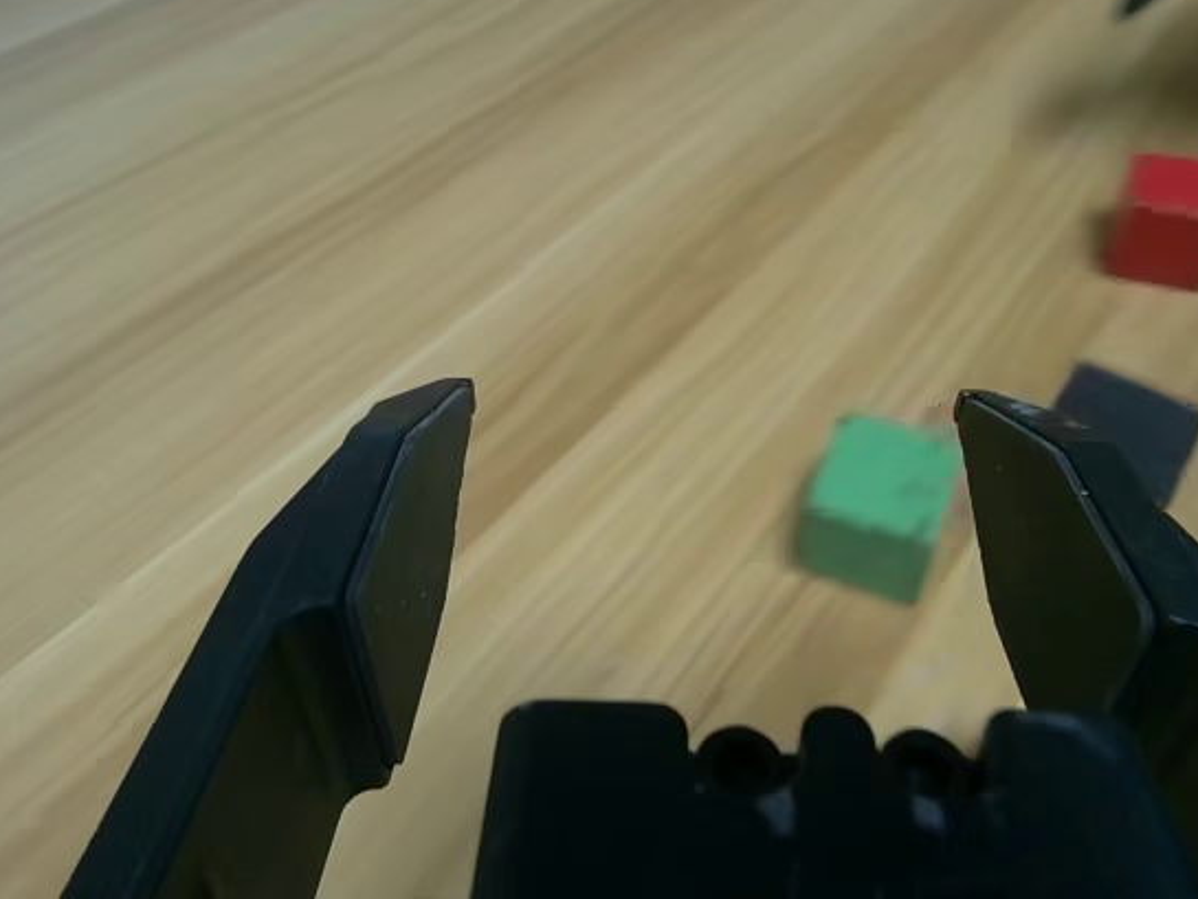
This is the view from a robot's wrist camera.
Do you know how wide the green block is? Approximately 4.0 centimetres.
